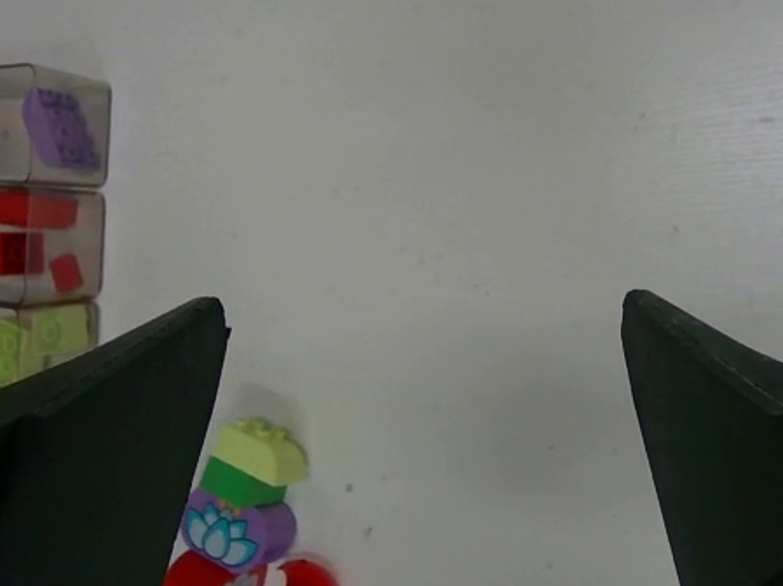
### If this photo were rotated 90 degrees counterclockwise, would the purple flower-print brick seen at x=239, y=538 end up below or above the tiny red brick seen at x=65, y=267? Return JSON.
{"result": "above"}

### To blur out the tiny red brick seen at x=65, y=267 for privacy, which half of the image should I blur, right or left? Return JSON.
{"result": "left"}

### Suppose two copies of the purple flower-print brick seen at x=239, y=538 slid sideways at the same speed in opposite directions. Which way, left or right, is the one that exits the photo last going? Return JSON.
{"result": "right"}

